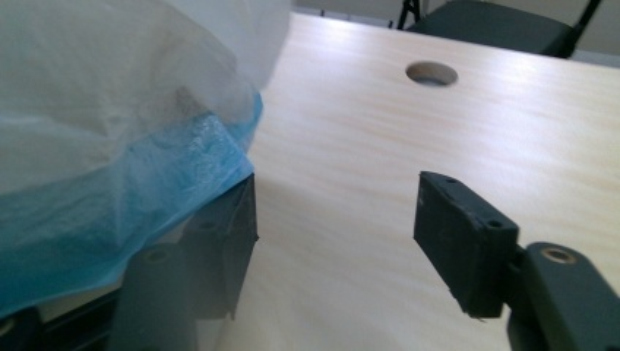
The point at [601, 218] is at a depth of 0.195 m.
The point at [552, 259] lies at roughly 0.063 m from the camera.
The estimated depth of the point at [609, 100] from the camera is 0.278 m.
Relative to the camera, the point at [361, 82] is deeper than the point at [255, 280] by 0.131 m.
